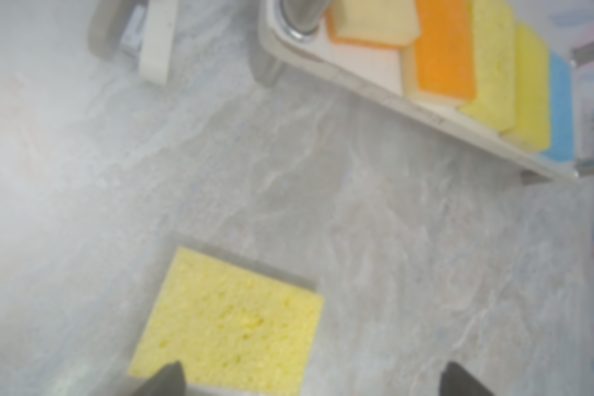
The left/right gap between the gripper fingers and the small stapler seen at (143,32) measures 10 centimeters left.
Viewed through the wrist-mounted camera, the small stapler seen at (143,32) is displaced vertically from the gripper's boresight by 11 centimeters up.
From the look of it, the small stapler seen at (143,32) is 16 centimeters from the camera.
